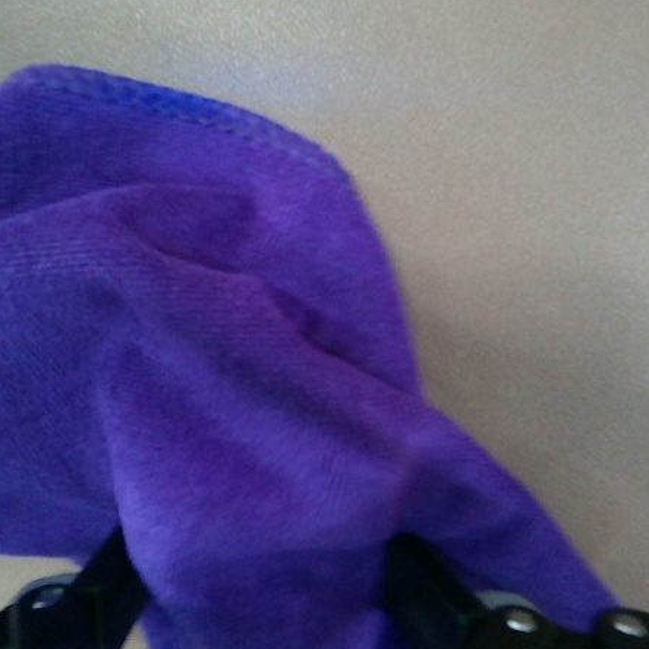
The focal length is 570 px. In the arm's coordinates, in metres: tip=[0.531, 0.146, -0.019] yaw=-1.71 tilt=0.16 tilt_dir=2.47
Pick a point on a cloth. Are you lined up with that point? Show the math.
Cloth: at (125, 315)
Going straight down, the gripper lands at: (278, 539)
Offset right in the picture ≈ -0.020 m
Offset up in the picture ≈ 0.076 m
Picture right, in the arm's axes = (cos(yaw), sin(yaw)) = (cos(-1.71), sin(-1.71)) = (-0.139, -0.990)
Picture up, in the arm's axes = (-sin(yaw), cos(yaw)) = (0.990, -0.139)
Move = offset right · picture right + offset up · picture up = -0.020 · (-0.139, -0.990) + 0.076 · (0.990, -0.139) = (0.078, 0.009) m
New position = tip + move = (0.531, 0.146) + (0.078, 0.009) = (0.609, 0.155) m
Length of the move = √(0.078² + 0.009²) = 0.079 m
Lined up (within 0.02 m)? 0.079 ≥ 0.02, so no
